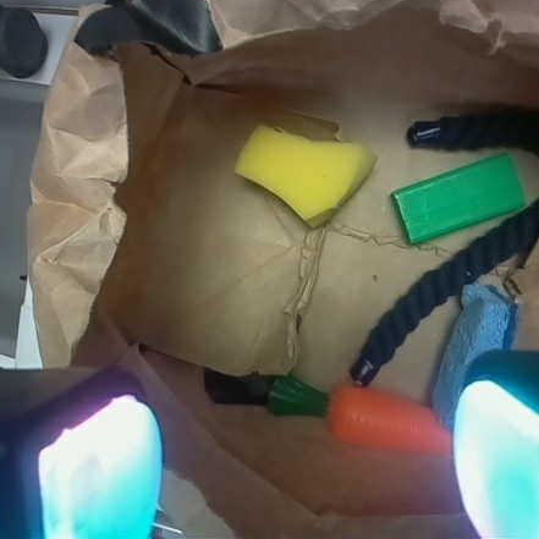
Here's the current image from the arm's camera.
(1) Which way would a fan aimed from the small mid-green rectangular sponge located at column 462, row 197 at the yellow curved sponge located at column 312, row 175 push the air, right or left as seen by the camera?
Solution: Left
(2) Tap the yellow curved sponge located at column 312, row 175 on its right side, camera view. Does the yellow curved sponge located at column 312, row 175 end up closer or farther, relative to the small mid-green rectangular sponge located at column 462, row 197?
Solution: Farther
